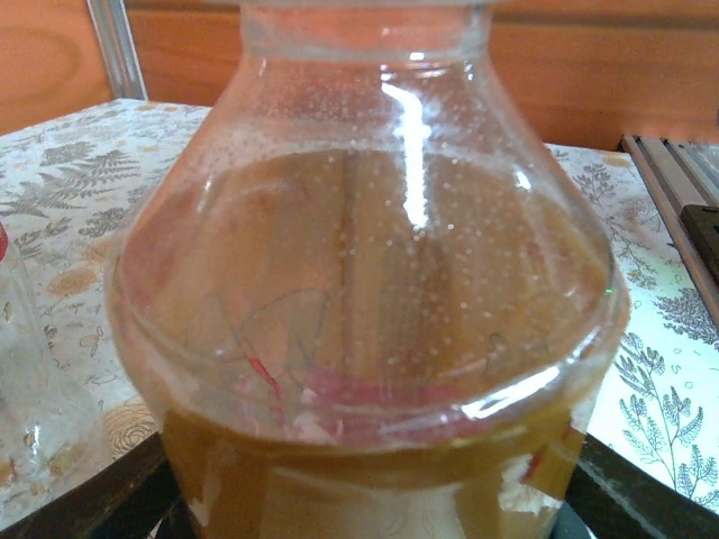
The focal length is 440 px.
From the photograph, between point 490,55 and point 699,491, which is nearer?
point 699,491

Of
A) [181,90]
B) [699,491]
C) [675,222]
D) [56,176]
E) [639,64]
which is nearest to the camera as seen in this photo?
[699,491]

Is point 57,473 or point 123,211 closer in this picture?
point 57,473

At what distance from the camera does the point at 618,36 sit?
477 mm

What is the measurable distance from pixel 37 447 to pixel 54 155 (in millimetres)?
391

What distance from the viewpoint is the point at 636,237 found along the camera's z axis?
333 mm

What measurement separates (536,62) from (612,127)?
0.124 meters

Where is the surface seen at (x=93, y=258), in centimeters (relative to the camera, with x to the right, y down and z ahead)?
(-18.4, -0.7, 30.0)

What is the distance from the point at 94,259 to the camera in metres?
0.299

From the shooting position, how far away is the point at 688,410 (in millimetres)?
201

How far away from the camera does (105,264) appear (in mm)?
291

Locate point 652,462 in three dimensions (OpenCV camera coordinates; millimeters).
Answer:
(121, 80, 180)

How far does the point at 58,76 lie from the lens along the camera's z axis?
613mm

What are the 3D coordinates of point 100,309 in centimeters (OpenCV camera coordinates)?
(-15.3, 2.4, 25.6)

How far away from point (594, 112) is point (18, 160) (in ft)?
2.121

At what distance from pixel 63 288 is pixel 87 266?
0.080 feet

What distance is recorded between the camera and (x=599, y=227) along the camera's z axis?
33.6 centimetres

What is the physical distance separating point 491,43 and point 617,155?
193mm

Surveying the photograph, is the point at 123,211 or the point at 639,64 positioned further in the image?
the point at 639,64

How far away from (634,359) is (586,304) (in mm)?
44

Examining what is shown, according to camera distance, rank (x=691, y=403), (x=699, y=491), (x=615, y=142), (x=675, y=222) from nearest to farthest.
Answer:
(x=699, y=491), (x=691, y=403), (x=675, y=222), (x=615, y=142)

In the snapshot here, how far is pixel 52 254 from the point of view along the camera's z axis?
0.305m

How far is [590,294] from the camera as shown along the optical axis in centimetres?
27.1
